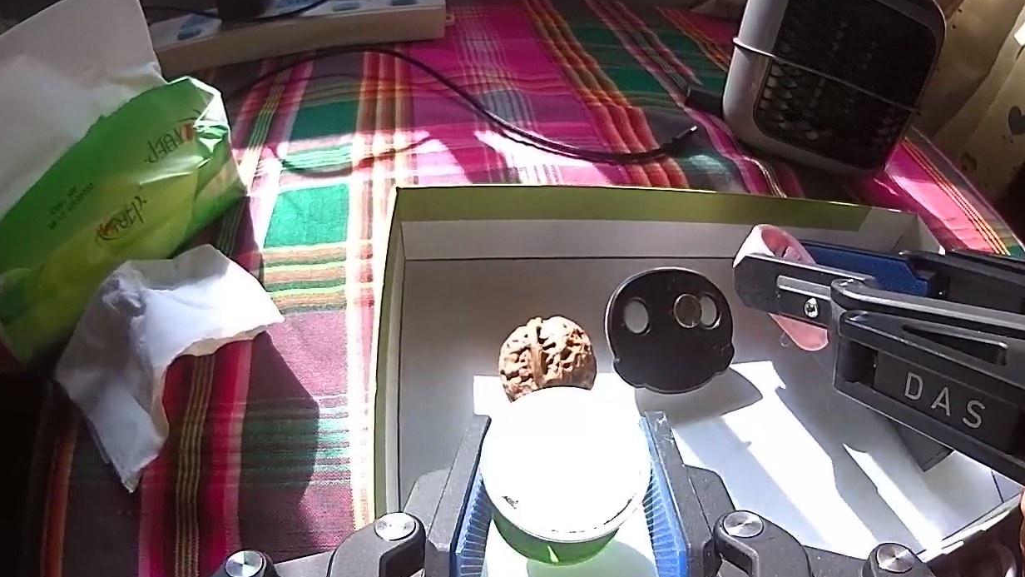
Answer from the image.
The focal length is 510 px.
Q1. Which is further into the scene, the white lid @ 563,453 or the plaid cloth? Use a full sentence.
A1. Measured from the camera, the farther of the white lid @ 563,453 and the plaid cloth is the plaid cloth.

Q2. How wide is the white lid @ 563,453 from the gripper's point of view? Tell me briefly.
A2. The white lid @ 563,453 measures 34 mm across.

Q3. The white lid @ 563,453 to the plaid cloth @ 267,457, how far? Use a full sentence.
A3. A straight line from the white lid @ 563,453 to the plaid cloth @ 267,457 would be 97 mm long.

